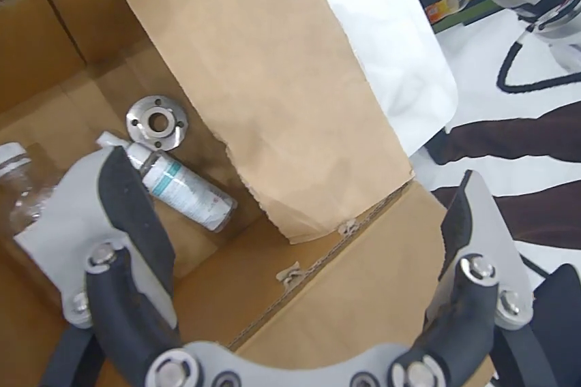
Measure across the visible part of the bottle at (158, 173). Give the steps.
Actual size: about 14.2 cm
Opposite edges: (101, 135), (227, 219)
Size in the image = sqrt((227 - 101)^2 + (219 - 135)^2) = 151 px
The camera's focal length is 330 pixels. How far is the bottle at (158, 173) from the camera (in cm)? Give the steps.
Depth = focal length * actual size / size in the image = 330 * 14.2 / 151 = 31.0 cm
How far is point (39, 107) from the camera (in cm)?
28.9
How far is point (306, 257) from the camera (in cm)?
23.9
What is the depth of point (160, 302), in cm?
8.3
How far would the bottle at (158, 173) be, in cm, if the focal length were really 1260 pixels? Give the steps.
Depth = focal length * actual size / size in the image = 1260 * 14.2 / 151 = 118.5 cm
